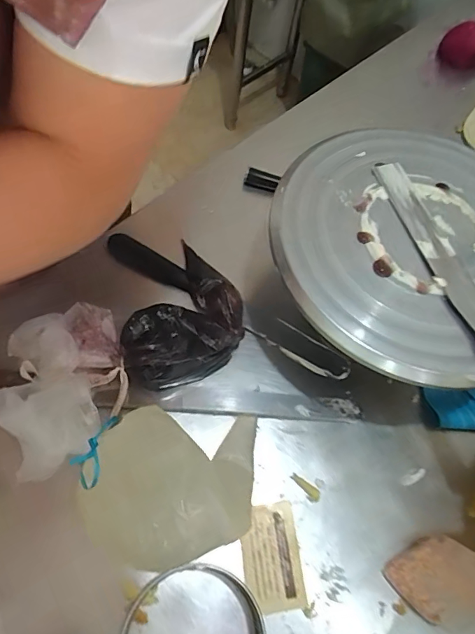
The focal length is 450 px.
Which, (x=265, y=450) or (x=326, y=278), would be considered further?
(x=265, y=450)

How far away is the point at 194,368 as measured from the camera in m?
0.47

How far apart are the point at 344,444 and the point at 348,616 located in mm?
152

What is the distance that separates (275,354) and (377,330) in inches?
6.16

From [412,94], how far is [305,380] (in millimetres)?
674

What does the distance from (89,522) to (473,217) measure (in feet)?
1.56

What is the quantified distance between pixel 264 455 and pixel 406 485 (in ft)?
0.50

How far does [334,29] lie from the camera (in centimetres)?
140.7

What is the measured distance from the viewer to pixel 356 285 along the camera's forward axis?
1.354 ft

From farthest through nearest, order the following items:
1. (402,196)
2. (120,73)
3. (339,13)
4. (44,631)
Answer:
(339,13) → (402,196) → (44,631) → (120,73)

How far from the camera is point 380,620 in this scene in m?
0.41

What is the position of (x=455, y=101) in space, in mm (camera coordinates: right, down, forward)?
(385, -379, 792)

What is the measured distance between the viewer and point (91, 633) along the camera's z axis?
1.261 ft

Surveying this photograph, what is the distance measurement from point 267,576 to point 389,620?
0.375 ft

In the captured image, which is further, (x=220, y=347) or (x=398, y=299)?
(x=220, y=347)

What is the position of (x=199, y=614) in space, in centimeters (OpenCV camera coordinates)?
(-3.4, 26.2, 40.2)

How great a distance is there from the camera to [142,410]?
0.43 metres

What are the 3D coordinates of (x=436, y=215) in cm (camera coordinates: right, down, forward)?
(20.2, -10.3, 45.8)

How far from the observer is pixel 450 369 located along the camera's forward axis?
379 millimetres

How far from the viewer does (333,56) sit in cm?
143.3

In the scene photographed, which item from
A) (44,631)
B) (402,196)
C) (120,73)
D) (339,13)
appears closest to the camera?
(120,73)

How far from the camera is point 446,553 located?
406 millimetres
